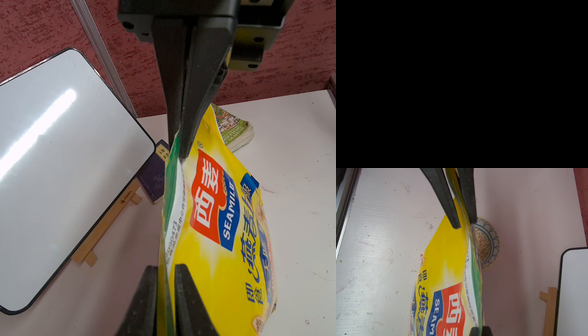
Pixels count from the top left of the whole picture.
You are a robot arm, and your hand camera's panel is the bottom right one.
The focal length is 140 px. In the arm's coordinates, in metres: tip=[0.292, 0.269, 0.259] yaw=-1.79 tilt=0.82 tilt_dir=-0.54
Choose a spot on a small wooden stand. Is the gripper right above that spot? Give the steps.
Small wooden stand: at (548, 328)
Where the gripper would land: (480, 335)
Gap right in the image ≈ 0.234 m
Gap up in the image ≈ -0.031 m, ignoring height (the point only appears above the landing spot because of the viewpoint)
Image right, in the arm's axes = (cos(yaw), sin(yaw)) = (cos(-1.79), sin(-1.79)) = (-0.217, -0.976)
Image up, in the arm's axes = (-sin(yaw), cos(yaw)) = (0.976, -0.217)
Move = gap right × image right + gap up × image up = 0.234 × (-0.217, -0.976) + (-0.031) × (0.976, -0.217) = (-0.081, -0.222) m
Goal = tip + move = (0.292, 0.269) + (-0.081, -0.222) = (0.211, 0.047) m
Distance to move = √((-0.081)² + (-0.222)²) = 0.236 m
Lined up (within 0.02 m)? 0.236 ≥ 0.02, so no
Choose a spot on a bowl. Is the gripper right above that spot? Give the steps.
Bowl: at (495, 241)
Where the gripper would land: (480, 335)
Gap right in the image ≈ 0.103 m
Gap up in the image ≈ 0.153 m
Image right, in the arm's axes = (cos(yaw), sin(yaw)) = (cos(-1.79), sin(-1.79)) = (-0.217, -0.976)
Image up, in the arm's axes = (-sin(yaw), cos(yaw)) = (0.976, -0.217)
Move = gap right × image right + gap up × image up = 0.103 × (-0.217, -0.976) + 0.153 × (0.976, -0.217) = (0.127, -0.134) m
Goal = tip + move = (0.292, 0.269) + (0.127, -0.134) = (0.419, 0.135) m
Distance to move = √(0.127² + (-0.134)²) = 0.185 m
Lined up (within 0.02 m)? 0.185 ≥ 0.02, so no
